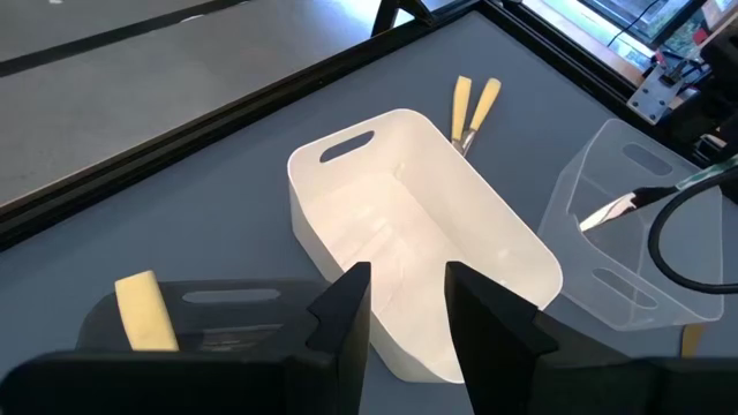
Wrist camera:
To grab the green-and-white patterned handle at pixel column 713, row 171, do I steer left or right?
Easy: right.
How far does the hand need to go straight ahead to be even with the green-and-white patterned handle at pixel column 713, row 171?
Around 253 millimetres to go.
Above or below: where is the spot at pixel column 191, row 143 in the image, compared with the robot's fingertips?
In the image, the spot at pixel column 191, row 143 is above the robot's fingertips.
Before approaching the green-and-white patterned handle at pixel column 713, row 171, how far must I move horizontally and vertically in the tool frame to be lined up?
It's 318 millimetres right and 30 millimetres down.
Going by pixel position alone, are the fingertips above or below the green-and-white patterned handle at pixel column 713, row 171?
The fingertips appear below the green-and-white patterned handle at pixel column 713, row 171 in the photo.
